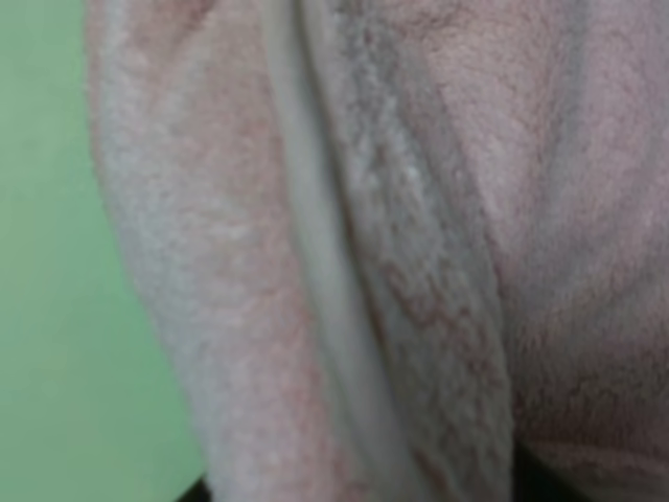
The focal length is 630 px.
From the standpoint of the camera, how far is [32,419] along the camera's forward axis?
0.595 feet

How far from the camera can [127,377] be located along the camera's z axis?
182 mm

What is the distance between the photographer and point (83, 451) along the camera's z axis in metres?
0.181

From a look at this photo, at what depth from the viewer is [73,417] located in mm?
181

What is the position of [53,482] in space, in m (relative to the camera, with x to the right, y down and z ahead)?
(-0.079, 0.066, 0.181)

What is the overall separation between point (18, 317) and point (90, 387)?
0.028 m

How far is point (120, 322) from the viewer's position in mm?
182

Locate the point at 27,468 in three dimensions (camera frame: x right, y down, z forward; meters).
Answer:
(-0.086, 0.062, 0.181)

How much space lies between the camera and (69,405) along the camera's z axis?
182 millimetres

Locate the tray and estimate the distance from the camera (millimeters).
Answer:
[53,261], 182 millimeters

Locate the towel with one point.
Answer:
(417, 261)

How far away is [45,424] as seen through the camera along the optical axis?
0.181 m

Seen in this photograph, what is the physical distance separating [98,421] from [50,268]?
0.046 metres

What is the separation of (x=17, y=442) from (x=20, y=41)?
11.4 centimetres

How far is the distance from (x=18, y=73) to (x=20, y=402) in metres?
0.093

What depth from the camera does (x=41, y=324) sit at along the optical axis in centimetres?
18.2
